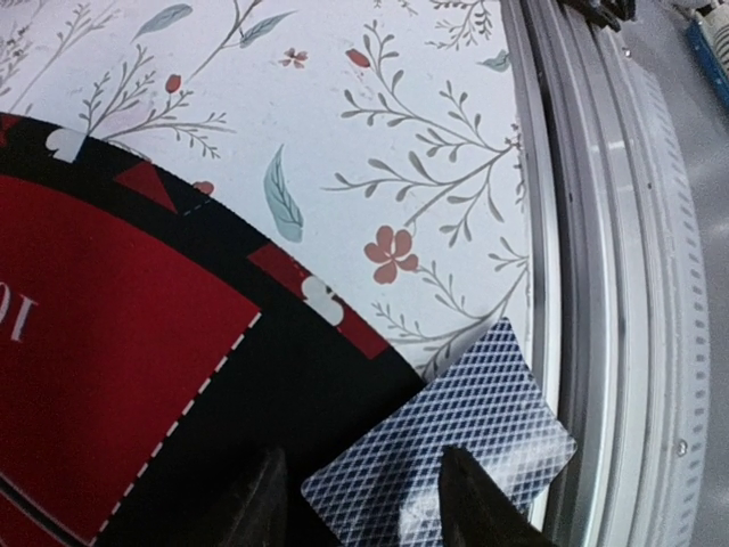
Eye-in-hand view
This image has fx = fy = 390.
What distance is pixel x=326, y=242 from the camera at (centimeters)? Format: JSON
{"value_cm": 11.6}
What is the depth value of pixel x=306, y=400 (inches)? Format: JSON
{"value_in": 4.0}
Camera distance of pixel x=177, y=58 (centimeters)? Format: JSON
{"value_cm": 11.3}
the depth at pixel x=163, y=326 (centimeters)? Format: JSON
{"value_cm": 9.4}
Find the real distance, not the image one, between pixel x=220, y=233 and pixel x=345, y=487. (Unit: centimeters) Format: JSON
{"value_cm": 7.9}
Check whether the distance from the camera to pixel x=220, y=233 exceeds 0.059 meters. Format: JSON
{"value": true}
